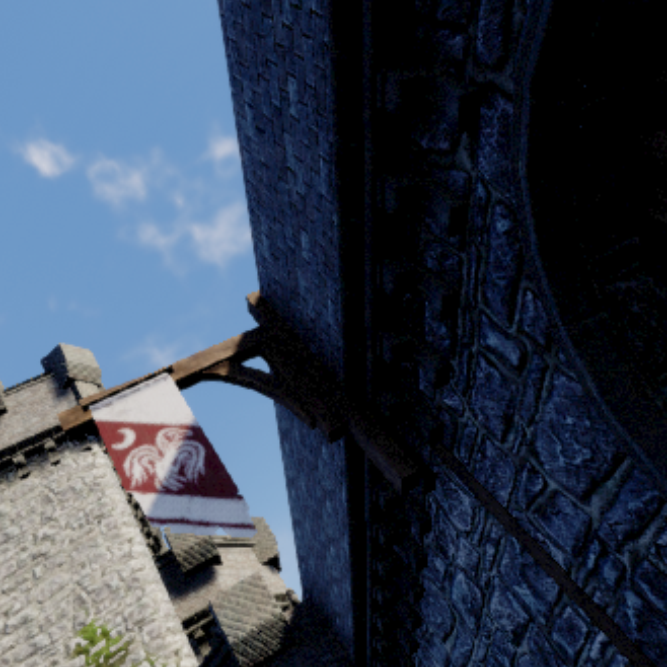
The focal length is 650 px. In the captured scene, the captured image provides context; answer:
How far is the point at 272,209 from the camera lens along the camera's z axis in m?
8.30

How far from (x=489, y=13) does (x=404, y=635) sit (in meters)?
10.6

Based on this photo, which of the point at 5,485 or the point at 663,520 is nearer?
the point at 663,520

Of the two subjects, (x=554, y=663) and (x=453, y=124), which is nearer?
(x=453, y=124)

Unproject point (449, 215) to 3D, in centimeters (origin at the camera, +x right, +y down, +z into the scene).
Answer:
(99, -103, 563)

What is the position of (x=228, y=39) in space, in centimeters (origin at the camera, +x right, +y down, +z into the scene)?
(-124, -345, 736)

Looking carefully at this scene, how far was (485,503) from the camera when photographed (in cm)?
761

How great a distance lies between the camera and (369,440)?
8.02 metres

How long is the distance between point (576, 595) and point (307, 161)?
521 centimetres

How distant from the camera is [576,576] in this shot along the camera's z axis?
6640mm

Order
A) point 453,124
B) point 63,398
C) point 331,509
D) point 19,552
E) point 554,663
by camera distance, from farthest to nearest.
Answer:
point 63,398 → point 19,552 → point 331,509 → point 554,663 → point 453,124

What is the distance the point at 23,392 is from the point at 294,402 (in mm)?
17497

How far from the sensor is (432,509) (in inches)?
351

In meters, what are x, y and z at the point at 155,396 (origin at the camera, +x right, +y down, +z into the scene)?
(-2.34, 0.80, 8.43)

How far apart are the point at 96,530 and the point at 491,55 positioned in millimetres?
18283

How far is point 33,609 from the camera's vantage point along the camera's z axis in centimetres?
1747

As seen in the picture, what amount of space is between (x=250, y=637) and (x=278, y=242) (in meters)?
10.5

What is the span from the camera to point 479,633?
9.26m

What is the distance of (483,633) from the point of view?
914 centimetres

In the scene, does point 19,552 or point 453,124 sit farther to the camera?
point 19,552

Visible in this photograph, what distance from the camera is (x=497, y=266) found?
5676 mm

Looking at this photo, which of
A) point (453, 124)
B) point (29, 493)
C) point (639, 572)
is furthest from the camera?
point (29, 493)

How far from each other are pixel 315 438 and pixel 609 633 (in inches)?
202
